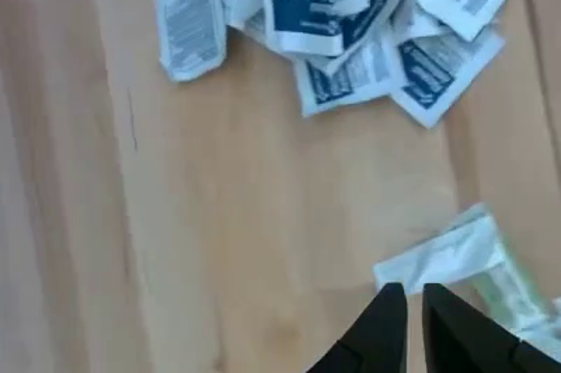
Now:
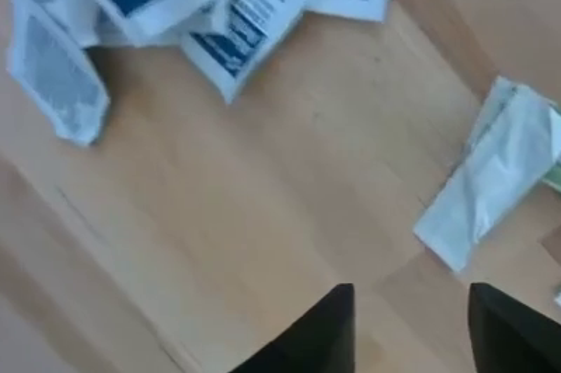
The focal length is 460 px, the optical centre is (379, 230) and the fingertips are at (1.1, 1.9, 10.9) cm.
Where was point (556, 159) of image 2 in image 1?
[486, 268]
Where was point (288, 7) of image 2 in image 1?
[378, 87]
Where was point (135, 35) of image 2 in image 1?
[273, 42]
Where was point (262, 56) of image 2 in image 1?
[344, 103]
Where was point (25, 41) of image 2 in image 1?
out of view
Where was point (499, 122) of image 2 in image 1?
[465, 228]
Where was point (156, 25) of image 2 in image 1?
[290, 46]
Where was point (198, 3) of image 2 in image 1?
[328, 52]
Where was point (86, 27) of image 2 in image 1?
[241, 17]
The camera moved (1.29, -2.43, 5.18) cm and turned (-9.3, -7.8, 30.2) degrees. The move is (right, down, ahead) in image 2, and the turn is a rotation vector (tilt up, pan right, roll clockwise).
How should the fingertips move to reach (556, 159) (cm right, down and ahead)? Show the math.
Match in image 1: (486, 268)
Lens distortion: small
Without the rotation = (486, 268) rotated by (9.3, 7.8, -30.2) degrees = (538, 118)
Shift in y = 118 - 159 = -41 px
Pixels from centre = 118 - 230 = -112 px
Depth = (focal length × move down - pixels from centre × move ahead) / shift = (460 × (-2.43) - (-112) × 5.18) / (-41) = (-1117.8 - (-580.16)) / (-41) = -537.64 / (-41) = 13.1 cm
Right of the camera = (x - centre x) × depth / focal length = (556 - 379) × 13.1 / 460 = 5.0 cm
Down from the camera = (y - centre y) × depth / focal length = (159 - 230) × 13.1 / 460 = -2.0 cm
From the fingertips = (right, down, depth) - fingertips = (5.0, -2.0, 13.1) - (1.1, 1.9, 10.9) = (3.9, -3.9, 2.2) cm
Would closing now pinch that exact spot? no
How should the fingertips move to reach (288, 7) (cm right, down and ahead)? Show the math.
Match in image 1: (378, 87)
Lens distortion: small
Without the rotation = (378, 87) rotated by (9.3, 7.8, -30.2) degrees = (343, 9)
Shift in x = 343 - 288 = 55 px
Pixels from centre = 343 - 379 = -36 px
Depth = (focal length × move right - pixels from centre × move ahead) / shift = (460 × 1.29 - (-36) × 5.18) / 55 = (593.4 - (-186.48)) / 55 = 779.88 / 55 = 14.2 cm
Right of the camera = (x - centre x) × depth / focal length = (288 - 379) × 14.2 / 460 = -2.8 cm
Down from the camera = (y - centre y) × depth / focal length = (7 - 230) × 14.2 / 460 = -6.9 cm
From the fingertips = (right, down, depth) - fingertips = (-2.8, -6.9, 14.2) - (1.1, 1.9, 10.9) = (-3.9, -8.8, 3.3) cm
Would closing now pinch that exact spot? no
